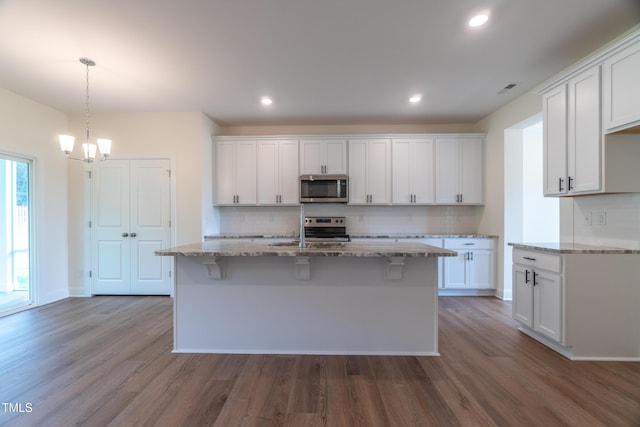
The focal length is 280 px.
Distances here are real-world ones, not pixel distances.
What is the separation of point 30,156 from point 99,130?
897 mm

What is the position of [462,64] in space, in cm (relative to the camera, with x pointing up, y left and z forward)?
(152, -145, 288)

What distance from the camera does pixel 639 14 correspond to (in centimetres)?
220

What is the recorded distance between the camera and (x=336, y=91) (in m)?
3.52

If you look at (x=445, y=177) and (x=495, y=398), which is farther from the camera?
(x=445, y=177)

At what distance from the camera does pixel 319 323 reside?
97.3 inches

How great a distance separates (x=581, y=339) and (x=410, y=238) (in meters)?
2.20

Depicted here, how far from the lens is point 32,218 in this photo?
3867 millimetres

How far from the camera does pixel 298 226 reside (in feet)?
16.0

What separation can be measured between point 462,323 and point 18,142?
5.87 metres

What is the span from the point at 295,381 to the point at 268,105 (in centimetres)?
338

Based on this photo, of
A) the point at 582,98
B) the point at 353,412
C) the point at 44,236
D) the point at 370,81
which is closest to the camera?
the point at 353,412

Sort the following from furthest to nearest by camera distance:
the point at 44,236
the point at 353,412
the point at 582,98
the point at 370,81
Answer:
1. the point at 44,236
2. the point at 370,81
3. the point at 582,98
4. the point at 353,412

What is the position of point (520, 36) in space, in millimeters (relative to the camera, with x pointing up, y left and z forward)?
(1514, -1715, 2420)

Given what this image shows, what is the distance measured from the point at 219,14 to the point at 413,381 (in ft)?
10.2

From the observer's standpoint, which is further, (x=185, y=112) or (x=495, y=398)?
(x=185, y=112)

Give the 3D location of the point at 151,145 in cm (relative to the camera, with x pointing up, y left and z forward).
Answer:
(103, 255, 428)

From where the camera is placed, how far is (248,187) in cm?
465

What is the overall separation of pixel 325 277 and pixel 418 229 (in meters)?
2.90

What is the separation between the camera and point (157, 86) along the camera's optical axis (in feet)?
11.1

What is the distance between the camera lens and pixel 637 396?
73.4 inches

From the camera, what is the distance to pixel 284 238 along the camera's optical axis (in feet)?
14.3
